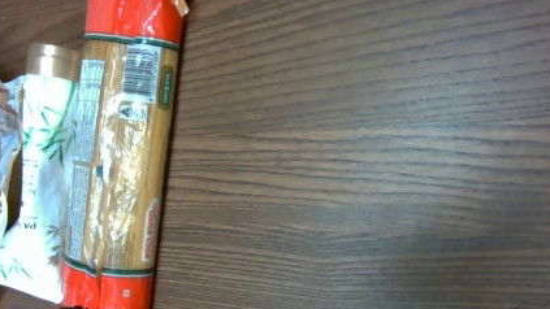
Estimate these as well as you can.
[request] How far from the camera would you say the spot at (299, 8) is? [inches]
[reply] 12.7
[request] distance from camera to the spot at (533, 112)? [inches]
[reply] 10.3
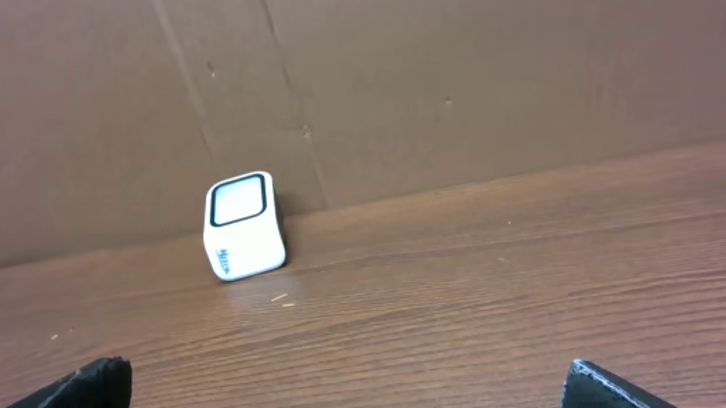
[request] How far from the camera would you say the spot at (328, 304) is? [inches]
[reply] 17.6
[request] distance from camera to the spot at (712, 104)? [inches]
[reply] 21.8
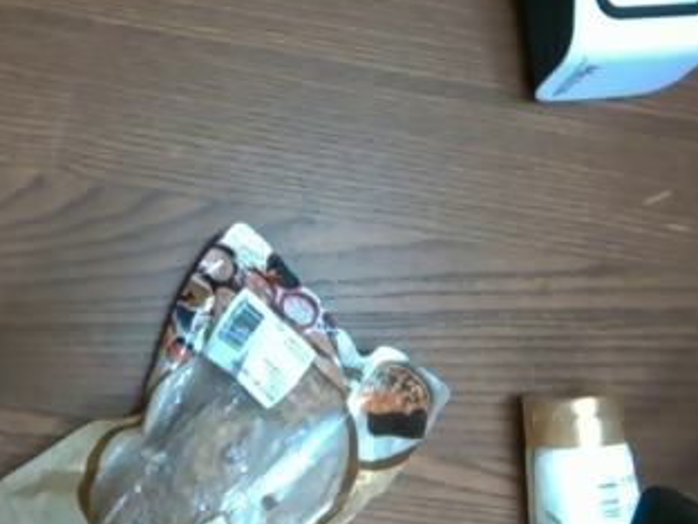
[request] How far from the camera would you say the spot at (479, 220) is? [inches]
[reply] 17.0
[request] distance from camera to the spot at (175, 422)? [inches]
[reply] 13.6
